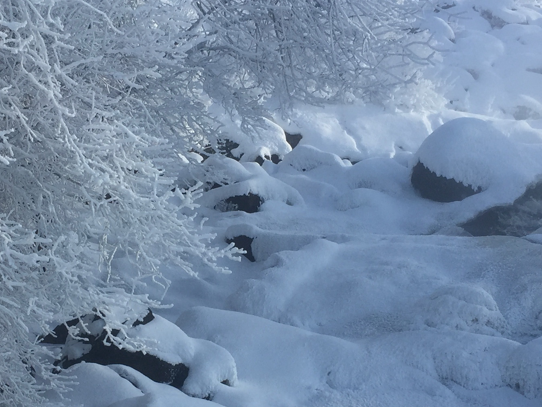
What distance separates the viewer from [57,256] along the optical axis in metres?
4.79

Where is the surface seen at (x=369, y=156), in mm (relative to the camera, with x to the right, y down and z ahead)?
(1326, -621, 12926)

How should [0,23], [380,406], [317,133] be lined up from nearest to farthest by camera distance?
[0,23]
[380,406]
[317,133]

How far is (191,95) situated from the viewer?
718 cm

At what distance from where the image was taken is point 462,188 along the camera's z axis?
35.6 ft

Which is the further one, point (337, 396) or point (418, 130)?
point (418, 130)

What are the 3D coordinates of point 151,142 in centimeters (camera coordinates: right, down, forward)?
(-69, -34, 531)

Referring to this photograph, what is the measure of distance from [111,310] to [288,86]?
2.94 m

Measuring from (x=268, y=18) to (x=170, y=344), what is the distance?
2615mm

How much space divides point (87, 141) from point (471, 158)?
7.05 meters

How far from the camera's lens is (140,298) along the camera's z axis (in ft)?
18.5

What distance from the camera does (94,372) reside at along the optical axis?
596 centimetres

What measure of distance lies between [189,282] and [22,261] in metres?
4.01

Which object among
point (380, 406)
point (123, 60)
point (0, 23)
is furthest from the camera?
point (380, 406)

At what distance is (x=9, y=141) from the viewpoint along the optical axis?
4.63m

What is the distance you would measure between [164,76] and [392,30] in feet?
6.61

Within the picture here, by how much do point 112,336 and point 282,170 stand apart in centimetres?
614

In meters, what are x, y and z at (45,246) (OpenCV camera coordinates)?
(-1.24, 0.23, 5.02)

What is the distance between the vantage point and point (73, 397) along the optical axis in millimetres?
5824

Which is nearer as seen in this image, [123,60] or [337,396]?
[123,60]

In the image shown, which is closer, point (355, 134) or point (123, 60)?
point (123, 60)

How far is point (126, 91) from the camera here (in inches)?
223

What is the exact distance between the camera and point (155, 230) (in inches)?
210
